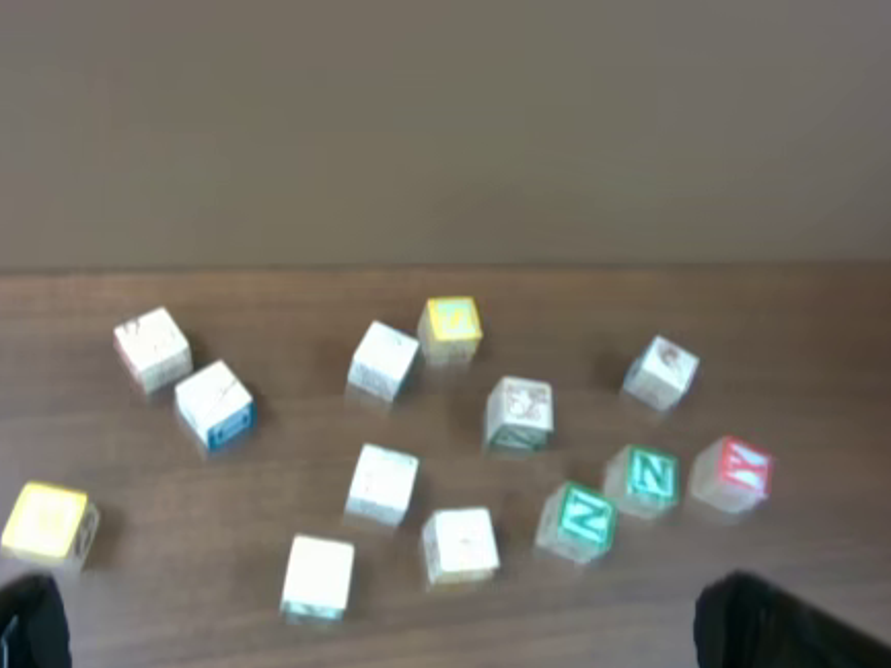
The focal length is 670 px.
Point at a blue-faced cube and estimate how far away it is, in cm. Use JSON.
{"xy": [217, 407], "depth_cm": 35.1}
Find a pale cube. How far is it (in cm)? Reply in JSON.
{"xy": [661, 377], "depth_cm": 40.8}
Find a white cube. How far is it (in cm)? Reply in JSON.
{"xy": [153, 348], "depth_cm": 36.2}
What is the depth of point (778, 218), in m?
0.48
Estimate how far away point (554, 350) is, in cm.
44.3
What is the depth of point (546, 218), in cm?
44.5
